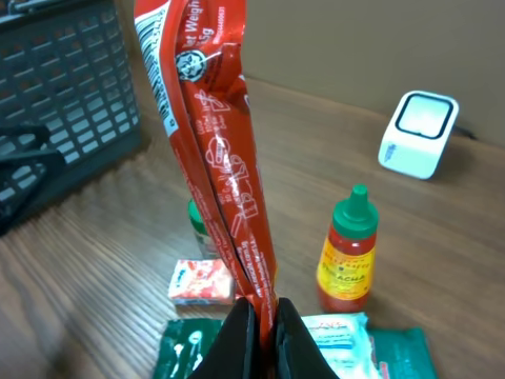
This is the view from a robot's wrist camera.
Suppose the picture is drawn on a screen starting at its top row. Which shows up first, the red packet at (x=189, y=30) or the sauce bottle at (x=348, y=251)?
the red packet
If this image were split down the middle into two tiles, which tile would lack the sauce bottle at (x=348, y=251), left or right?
left
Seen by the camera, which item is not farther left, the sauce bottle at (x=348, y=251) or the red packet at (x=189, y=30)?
the sauce bottle
